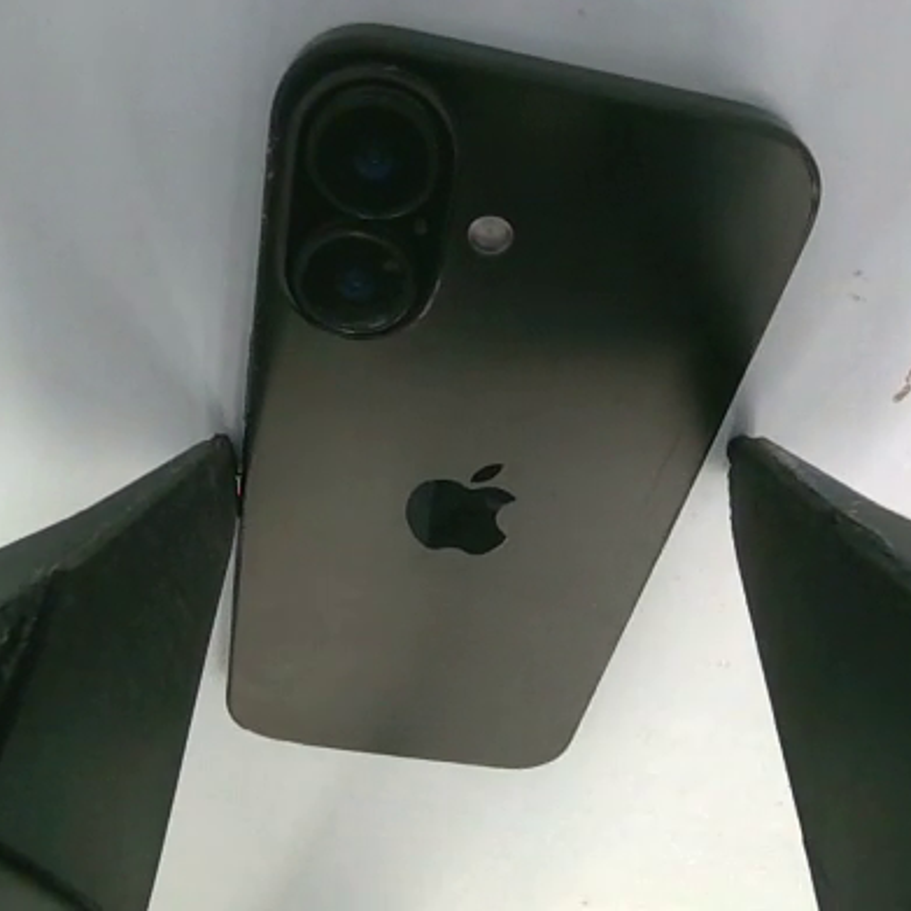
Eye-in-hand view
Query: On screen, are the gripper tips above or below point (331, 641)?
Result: above
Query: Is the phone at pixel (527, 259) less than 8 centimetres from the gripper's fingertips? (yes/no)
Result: yes
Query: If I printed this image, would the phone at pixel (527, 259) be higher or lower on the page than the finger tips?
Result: higher
